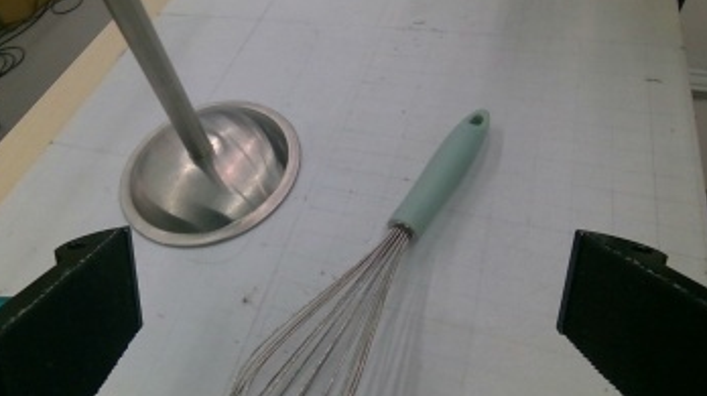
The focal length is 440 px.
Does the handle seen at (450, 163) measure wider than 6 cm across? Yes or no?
no
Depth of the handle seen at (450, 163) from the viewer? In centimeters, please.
29.2 cm
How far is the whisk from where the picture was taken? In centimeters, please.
25.2 cm
